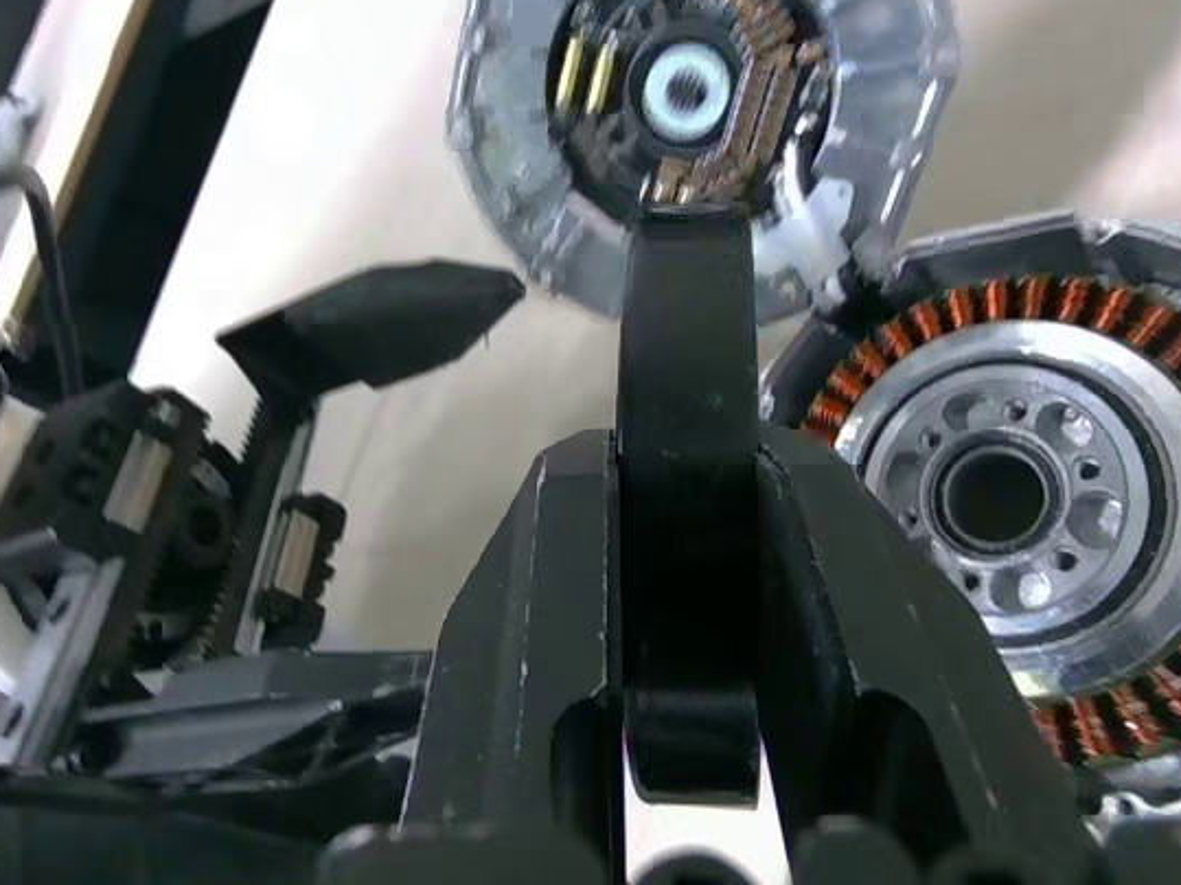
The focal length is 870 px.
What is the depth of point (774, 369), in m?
0.18
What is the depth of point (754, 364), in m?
0.09
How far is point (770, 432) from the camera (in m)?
0.09
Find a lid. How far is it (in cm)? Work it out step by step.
Position in the image: (711, 14)
Edges: (456, 67), (951, 82)
Apparent size = sqrt((951 - 456)^2 + (82 - 67)^2) = 495 px
Real size: about 9.7 cm
Distance from the camera = focal length * real size / apparent size = 870 * 9.7 / 495 = 17.0 cm
